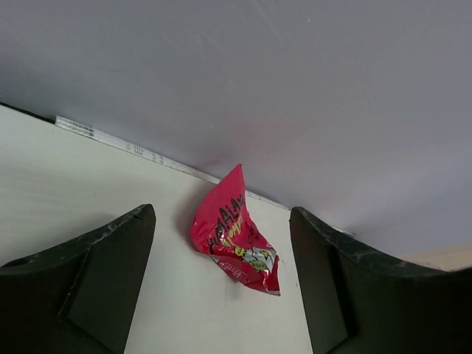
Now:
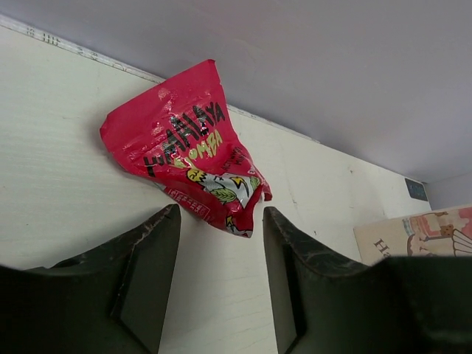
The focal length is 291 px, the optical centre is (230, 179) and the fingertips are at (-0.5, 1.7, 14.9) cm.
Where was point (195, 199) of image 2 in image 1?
[237, 268]
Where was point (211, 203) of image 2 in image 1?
[247, 270]
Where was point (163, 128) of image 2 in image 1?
[216, 217]
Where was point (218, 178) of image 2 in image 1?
[254, 253]
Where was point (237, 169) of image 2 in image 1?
[258, 243]
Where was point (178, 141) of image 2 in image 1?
[223, 225]
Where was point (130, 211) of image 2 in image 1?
[200, 280]
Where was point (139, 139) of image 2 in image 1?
[205, 226]
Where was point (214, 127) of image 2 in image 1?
[240, 211]
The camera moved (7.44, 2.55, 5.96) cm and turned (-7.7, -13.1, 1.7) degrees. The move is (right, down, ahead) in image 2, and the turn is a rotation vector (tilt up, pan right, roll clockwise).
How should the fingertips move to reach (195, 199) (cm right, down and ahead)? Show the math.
In image 1: (237, 268)
Lens distortion: small
Corrected for the turn = (237, 268) rotated by (7.7, 13.1, -1.7) degrees = (306, 227)
Parallax in x = 306 - 195 = 111 px
Pixels from centre = 306 - 230 = 76 px
Depth = (focal length * move right - pixels from centre * move ahead) / parallax = (291 * 7.44 - 76 * 5.96) / 111 = (2165.04 - 452.96) / 111 = 1712.08 / 111 = 15.4 cm
Right of the camera = (x - centre x) * depth / focal length = (195 - 230) * 15.4 / 291 = -1.9 cm
Down from the camera = (y - centre y) * depth / focal length = (199 - 179) * 15.4 / 291 = 1.1 cm
From the fingertips = (right, down, depth) - fingertips = (-1.9, 1.1, 15.4) - (-0.5, 1.7, 14.9) = (-1.4, -0.6, 0.5) cm
If I closed now, would that point be between the fingertips? maybe
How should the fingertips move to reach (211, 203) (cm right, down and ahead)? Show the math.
In image 1: (247, 270)
Lens distortion: small
Corrected for the turn = (247, 270) rotated by (7.7, 13.1, -1.7) degrees = (316, 230)
Parallax in x = 316 - 211 = 105 px
Pixels from centre = 316 - 230 = 86 px
Depth = (focal length * move right - pixels from centre * move ahead) / parallax = (291 * 7.44 - 86 * 5.96) / 105 = (2165.04 - 512.56) / 105 = 1652.48 / 105 = 15.7 cm
Right of the camera = (x - centre x) * depth / focal length = (211 - 230) * 15.7 / 291 = -1.0 cm
Down from the camera = (y - centre y) * depth / focal length = (203 - 179) * 15.7 / 291 = 1.3 cm
From the fingertips = (right, down, depth) - fingertips = (-1.0, 1.3, 15.7) - (-0.5, 1.7, 14.9) = (-0.5, -0.4, 0.8) cm
If I closed now, would that point be between the fingertips? maybe
